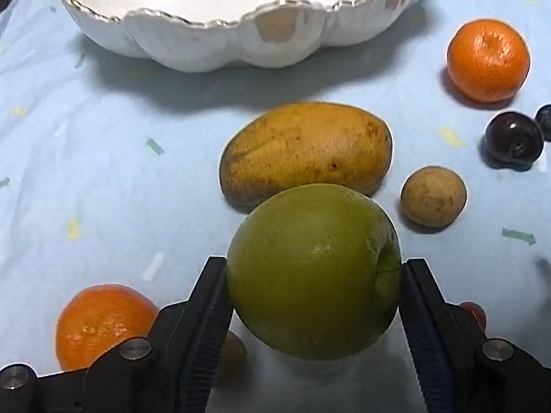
Tell me how wide the green apple is. Use inches. Just the number. 1.7
Which sits in front relative to the camera, the green apple or the light blue cloth? green apple
